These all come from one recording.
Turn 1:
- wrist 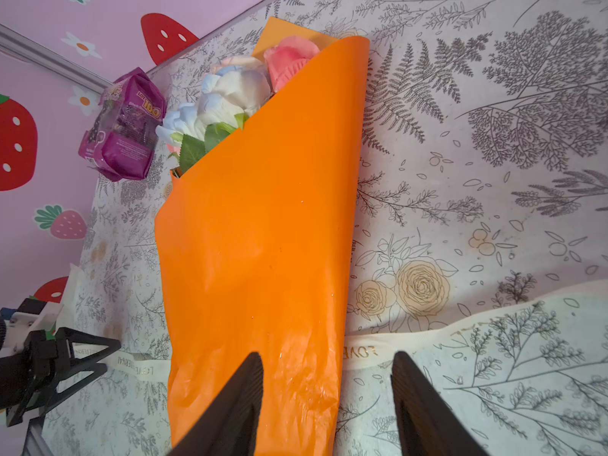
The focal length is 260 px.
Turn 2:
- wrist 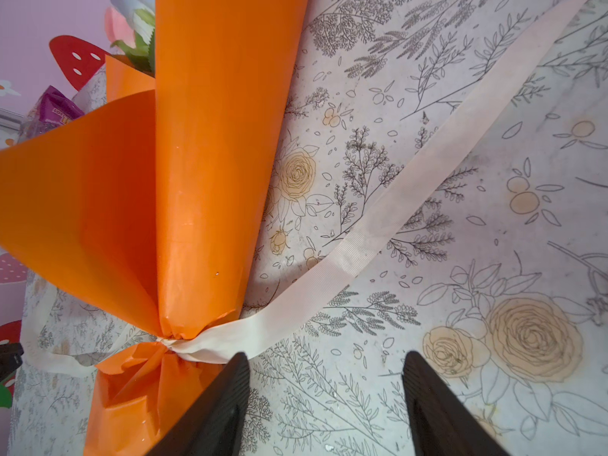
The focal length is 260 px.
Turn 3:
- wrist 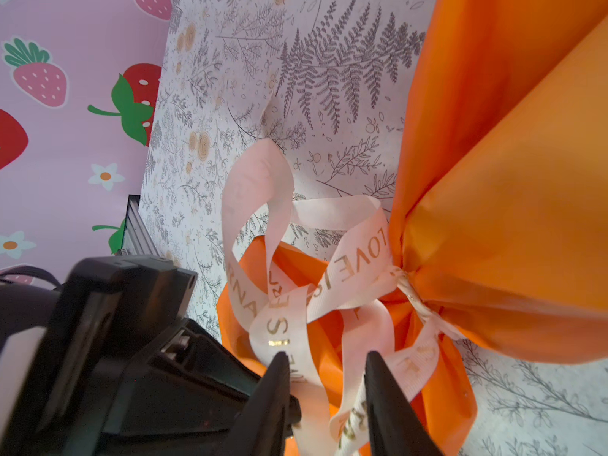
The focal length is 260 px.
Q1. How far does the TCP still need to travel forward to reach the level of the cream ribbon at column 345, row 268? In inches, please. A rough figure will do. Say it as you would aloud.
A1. one inch

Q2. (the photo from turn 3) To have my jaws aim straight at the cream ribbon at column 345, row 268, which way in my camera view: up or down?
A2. up

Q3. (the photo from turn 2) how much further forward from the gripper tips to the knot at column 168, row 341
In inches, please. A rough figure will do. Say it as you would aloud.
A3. three inches

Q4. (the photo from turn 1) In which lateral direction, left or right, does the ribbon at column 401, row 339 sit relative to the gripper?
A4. right

